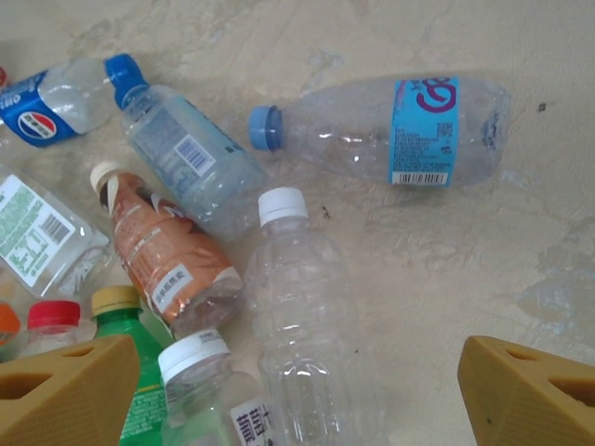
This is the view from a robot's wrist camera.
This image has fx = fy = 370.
Coming at the orange-labelled bottle seen at 168,255 from the side opposite the blue label seen at 400,115: is that the left or right in the camera image? Answer: Left.
If this photo were rotated a quarter turn counterclockwise, would the orange-labelled bottle seen at 168,255 end up below or above the blue label seen at 400,115? Answer: Below.
